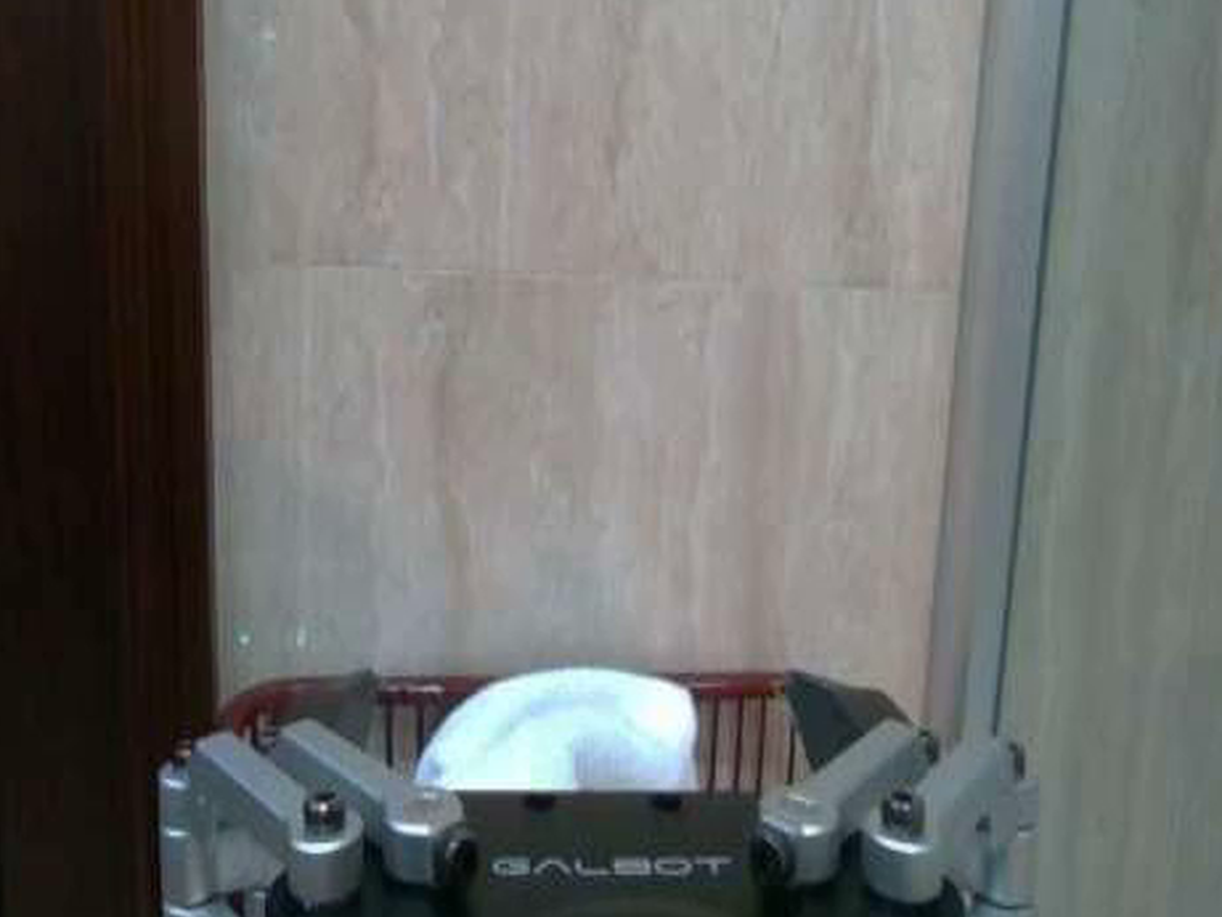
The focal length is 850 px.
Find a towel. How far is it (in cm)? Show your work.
Location: (579, 727)
Endpoints: (438, 730), (695, 730)
Size in the image = 695 - 438 = 257 px
Physical size ≈ 15.9 cm
Distance = focal length × physical size / size in the image = 850 × 15.9 / 257 = 52.6 cm
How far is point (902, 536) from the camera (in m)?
0.590
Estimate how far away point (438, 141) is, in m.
0.518
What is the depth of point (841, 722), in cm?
16.4
